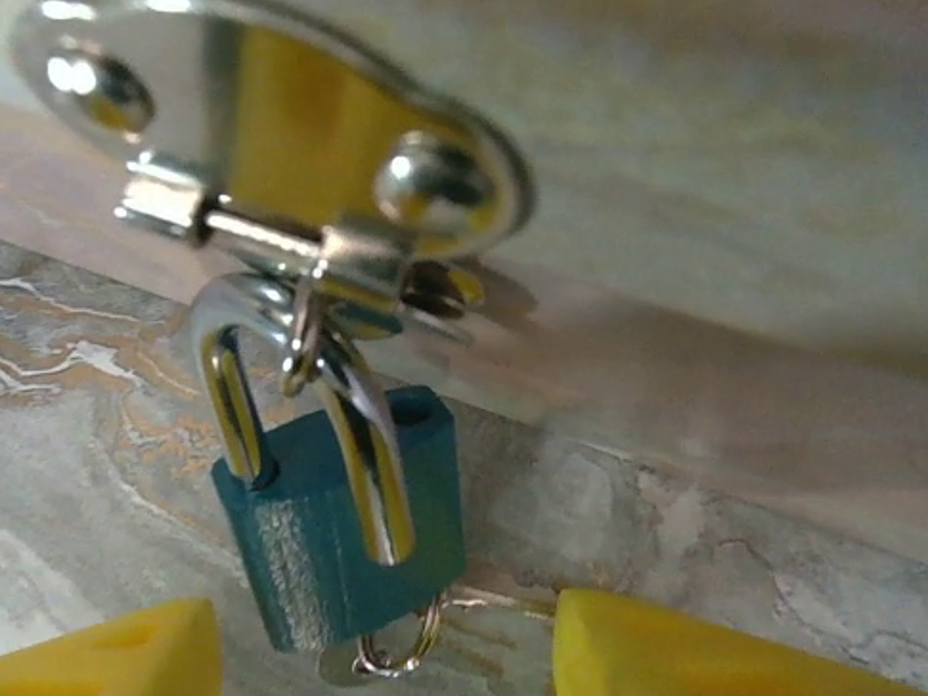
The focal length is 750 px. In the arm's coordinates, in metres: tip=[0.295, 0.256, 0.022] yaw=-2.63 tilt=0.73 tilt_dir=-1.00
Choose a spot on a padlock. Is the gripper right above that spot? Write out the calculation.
Padlock: at (339, 530)
Going straight down, the gripper lands at: (388, 630)
Error right in the picture ≈ -0.005 m
Error up in the picture ≈ 0.012 m
Picture right, in the arm's axes = (cos(yaw), sin(yaw)) = (cos(-2.63), sin(-2.63)) = (-0.872, -0.490)
Picture up, in the arm's axes = (-sin(yaw), cos(yaw)) = (0.490, -0.872)
Move = error right · picture right + error up · picture up = -0.005 · (-0.872, -0.490) + 0.012 · (0.490, -0.872) = (0.010, -0.008) m
Goal = tip + move = (0.295, 0.256) + (0.010, -0.008) = (0.305, 0.248) m
Distance to move = √(0.010² + (-0.008)²) = 0.013 m
Lined up (within 0.02 m)? 0.013 < 0.02, so yes
